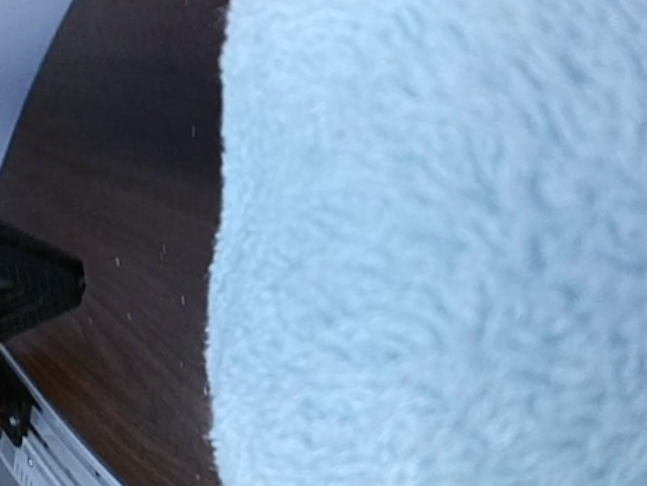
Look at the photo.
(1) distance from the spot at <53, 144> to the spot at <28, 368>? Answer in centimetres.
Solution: 24.1 centimetres.
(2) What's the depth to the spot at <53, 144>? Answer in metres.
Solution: 0.453 metres.
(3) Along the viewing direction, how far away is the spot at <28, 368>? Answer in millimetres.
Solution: 417 millimetres.
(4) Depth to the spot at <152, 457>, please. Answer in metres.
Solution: 0.317 metres.
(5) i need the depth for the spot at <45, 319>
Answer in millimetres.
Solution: 149 millimetres.
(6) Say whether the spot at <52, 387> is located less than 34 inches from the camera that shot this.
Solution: Yes.
